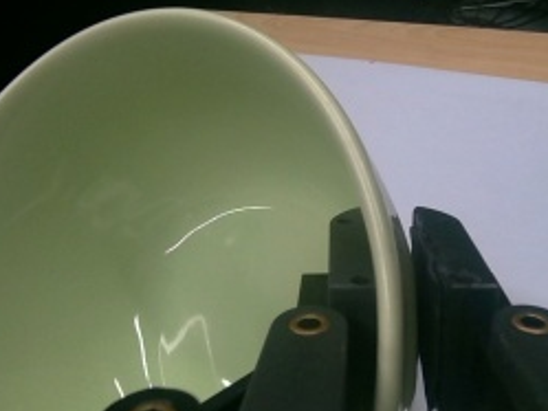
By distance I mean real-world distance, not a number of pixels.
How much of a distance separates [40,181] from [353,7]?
1527 millimetres

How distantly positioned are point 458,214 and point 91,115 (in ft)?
0.592

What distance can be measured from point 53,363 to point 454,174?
21.4 centimetres

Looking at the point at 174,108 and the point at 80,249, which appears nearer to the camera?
the point at 174,108

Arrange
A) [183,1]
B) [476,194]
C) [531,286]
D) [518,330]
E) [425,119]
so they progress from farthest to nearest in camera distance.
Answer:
[183,1]
[425,119]
[476,194]
[531,286]
[518,330]

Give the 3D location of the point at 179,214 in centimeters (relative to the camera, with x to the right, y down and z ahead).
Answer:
(-3.4, 0.3, 18.4)

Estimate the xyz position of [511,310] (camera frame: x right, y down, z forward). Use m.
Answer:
(0.035, 0.016, 0.066)

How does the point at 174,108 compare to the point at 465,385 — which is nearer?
the point at 465,385

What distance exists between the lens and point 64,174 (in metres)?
0.176

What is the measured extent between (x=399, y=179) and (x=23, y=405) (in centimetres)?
20.8

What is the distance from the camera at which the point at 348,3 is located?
4.978ft

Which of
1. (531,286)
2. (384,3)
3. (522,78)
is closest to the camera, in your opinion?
(531,286)

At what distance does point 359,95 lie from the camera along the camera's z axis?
0.352 m

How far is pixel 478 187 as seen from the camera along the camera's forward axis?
0.835ft

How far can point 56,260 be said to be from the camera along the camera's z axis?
18.1 centimetres

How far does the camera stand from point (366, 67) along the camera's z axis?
0.375m

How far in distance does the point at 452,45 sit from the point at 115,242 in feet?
1.104

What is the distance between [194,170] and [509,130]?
20.1cm

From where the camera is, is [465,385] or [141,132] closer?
[465,385]

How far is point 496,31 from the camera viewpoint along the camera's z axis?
379 millimetres

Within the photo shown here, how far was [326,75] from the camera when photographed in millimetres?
385

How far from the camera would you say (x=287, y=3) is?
4.882ft

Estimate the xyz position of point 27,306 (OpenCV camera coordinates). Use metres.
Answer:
(-0.083, 0.035, 0.176)
